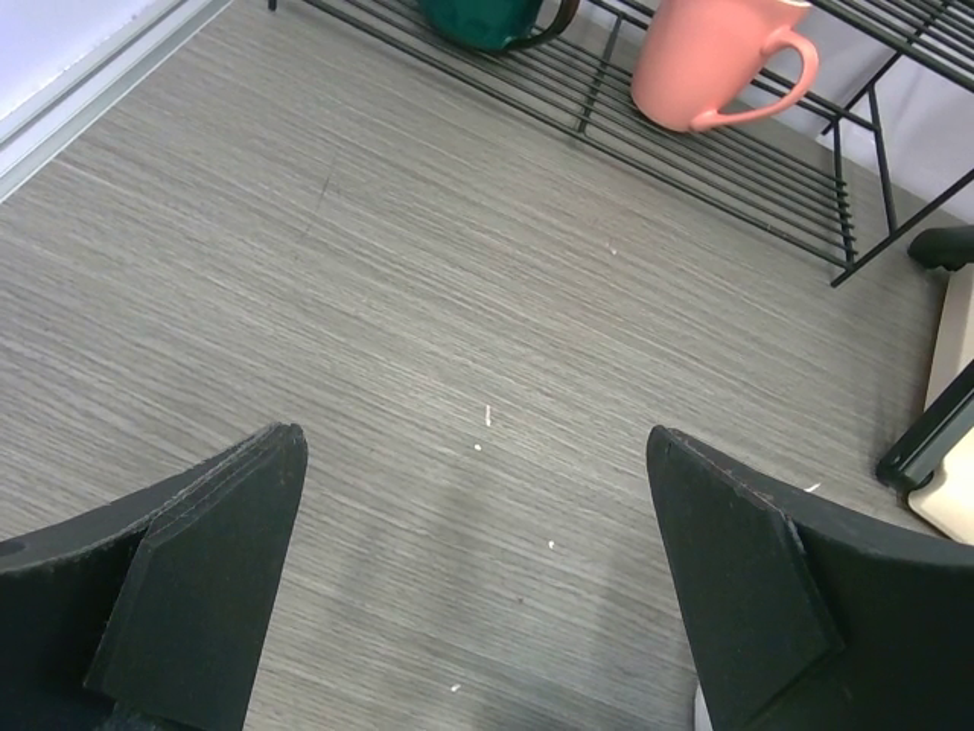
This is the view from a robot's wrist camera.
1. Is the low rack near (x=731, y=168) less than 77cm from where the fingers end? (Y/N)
Y
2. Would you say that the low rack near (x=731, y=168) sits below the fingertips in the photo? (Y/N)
N.
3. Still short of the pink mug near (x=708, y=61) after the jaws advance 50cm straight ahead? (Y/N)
N
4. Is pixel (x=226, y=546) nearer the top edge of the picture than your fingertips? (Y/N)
N.
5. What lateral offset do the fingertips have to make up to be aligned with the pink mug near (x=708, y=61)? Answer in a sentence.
Seen from the wrist camera, the pink mug near (x=708, y=61) is offset from the fingertips by 141mm to the right.
